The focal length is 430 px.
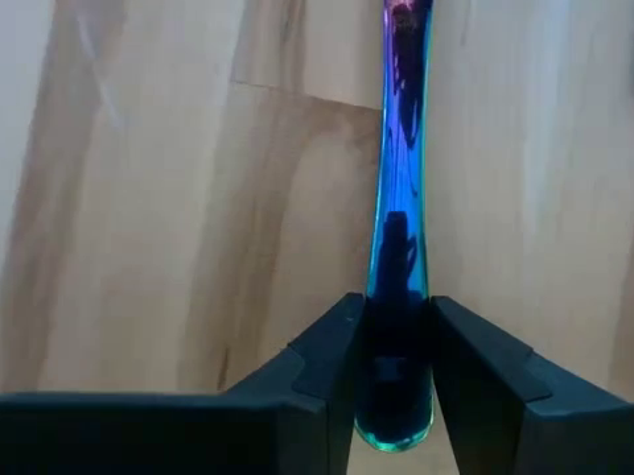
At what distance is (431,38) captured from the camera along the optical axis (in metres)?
0.11

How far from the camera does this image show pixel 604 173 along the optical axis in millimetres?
111

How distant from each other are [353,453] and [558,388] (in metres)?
0.06

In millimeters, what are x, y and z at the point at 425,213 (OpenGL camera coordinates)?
(29, 6, -110)

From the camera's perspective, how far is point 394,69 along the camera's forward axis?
0.342ft

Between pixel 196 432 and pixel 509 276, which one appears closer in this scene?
pixel 196 432

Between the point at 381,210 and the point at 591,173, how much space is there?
62 mm

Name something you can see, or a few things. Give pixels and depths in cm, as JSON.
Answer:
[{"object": "iridescent blue-purple utensil", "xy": [402, 198], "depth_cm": 10.2}]

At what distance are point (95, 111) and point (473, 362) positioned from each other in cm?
10.3

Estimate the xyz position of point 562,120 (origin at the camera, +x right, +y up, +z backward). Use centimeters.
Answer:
(6.8, 3.2, -11.2)

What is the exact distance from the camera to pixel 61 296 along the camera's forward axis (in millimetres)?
107

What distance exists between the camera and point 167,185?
10.9 centimetres

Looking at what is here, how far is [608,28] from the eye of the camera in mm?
113

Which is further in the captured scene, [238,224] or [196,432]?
[238,224]

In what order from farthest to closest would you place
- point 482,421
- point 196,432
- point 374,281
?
1. point 374,281
2. point 482,421
3. point 196,432

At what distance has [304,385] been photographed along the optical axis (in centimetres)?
6.1

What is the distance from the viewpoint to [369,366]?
101 millimetres

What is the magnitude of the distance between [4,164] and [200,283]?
0.05m
